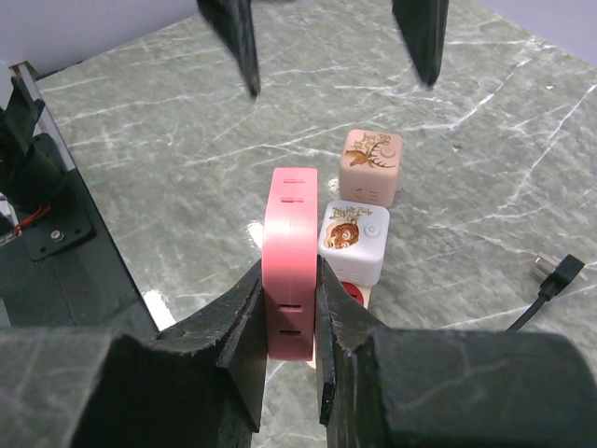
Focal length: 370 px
| the tan cube at pixel <371, 165> depth | 351 millimetres. |
| the pink plug at pixel <292, 258> camera range | 110 millimetres. |
| depth of the white cube adapter at pixel <354, 242> | 310 millimetres. |
| nearest to cam (the point at <418, 118>|the point at <198, 344>) | The point at <198, 344>. |
| estimated depth of the point at <528, 26> | 600 millimetres. |
| the point at <418, 118> ↔ the point at <198, 344> distance | 502 millimetres. |
| the point at <256, 209> depth from viewpoint | 439 millimetres. |
